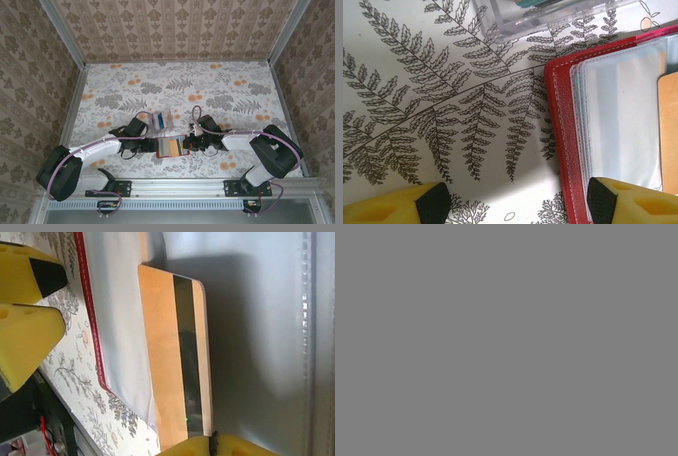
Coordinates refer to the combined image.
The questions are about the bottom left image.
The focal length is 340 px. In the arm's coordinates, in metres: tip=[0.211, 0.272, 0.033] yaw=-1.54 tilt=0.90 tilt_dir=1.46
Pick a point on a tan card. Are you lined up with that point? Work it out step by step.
Tan card: pixel (162, 350)
Going straight down, the gripper lands at: (251, 431)
Gap right in the picture ≈ -0.028 m
Gap up in the picture ≈ 0.020 m
Picture right, in the arm's axes = (cos(yaw), sin(yaw)) = (cos(-1.54), sin(-1.54)) = (0.031, -1.000)
Picture up, in the arm's axes = (-sin(yaw), cos(yaw)) = (1.000, 0.031)
Move = gap right × picture right + gap up × picture up = -0.028 × (0.031, -1.000) + 0.020 × (1.000, 0.031) = (0.019, 0.029) m
Target = tip + move = (0.211, 0.272) + (0.019, 0.029) = (0.230, 0.301) m
Length of the move = √(0.019² + 0.029²) = 0.035 m
Lined up (within 0.02 m)? 0.035 ≥ 0.02, so no
